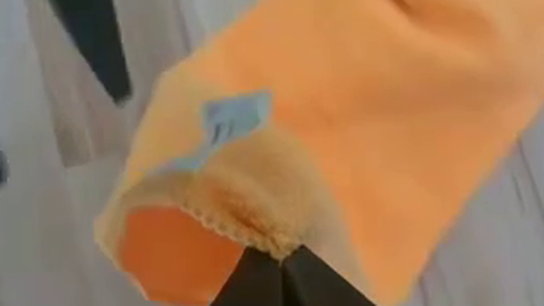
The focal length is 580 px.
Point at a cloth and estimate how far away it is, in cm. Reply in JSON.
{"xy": [405, 45], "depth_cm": 30.2}
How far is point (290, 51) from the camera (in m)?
0.30
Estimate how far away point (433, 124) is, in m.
0.30
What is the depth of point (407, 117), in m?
0.30
